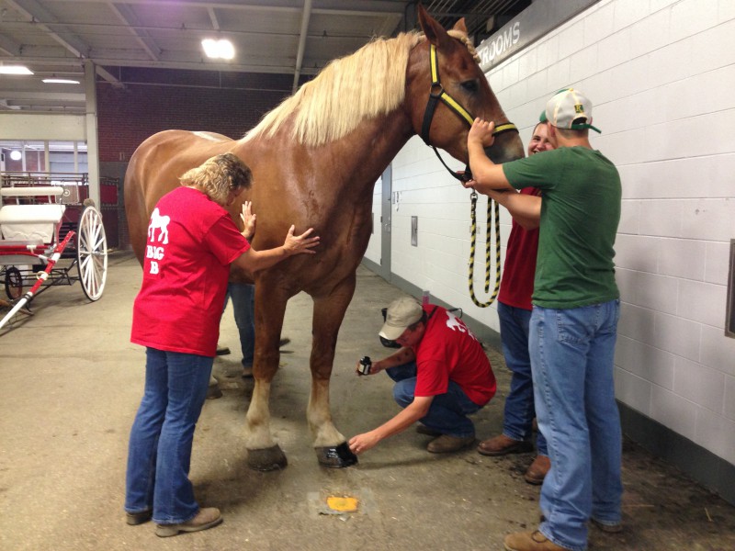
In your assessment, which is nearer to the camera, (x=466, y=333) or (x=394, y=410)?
(x=466, y=333)

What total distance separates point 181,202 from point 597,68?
2.42 meters

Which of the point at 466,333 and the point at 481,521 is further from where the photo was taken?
the point at 466,333

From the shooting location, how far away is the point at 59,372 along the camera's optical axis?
144 inches

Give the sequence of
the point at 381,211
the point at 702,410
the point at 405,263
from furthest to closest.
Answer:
the point at 381,211 → the point at 405,263 → the point at 702,410

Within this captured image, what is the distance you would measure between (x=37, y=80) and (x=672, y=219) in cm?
1607

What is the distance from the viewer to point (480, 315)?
4602 millimetres

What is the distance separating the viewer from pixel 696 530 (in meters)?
1.85

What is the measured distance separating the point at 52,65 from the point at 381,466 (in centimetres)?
1353

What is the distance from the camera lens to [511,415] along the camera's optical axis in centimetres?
249

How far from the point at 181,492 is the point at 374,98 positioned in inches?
66.7

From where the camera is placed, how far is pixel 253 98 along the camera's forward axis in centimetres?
1391

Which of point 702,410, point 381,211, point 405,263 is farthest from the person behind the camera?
point 381,211

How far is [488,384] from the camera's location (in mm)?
2471

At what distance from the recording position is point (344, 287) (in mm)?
2424

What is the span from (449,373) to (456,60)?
4.48ft

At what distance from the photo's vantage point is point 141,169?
345 cm

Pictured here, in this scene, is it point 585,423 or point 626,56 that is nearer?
point 585,423

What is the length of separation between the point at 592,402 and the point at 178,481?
147cm

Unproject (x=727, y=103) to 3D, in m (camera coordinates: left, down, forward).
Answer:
(-1.41, -0.68, 1.99)

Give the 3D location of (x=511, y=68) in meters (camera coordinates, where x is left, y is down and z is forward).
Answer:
(-1.16, -1.67, 4.07)

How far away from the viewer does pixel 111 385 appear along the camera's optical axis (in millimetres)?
3418

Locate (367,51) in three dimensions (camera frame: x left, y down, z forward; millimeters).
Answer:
(-2, -951, 2152)
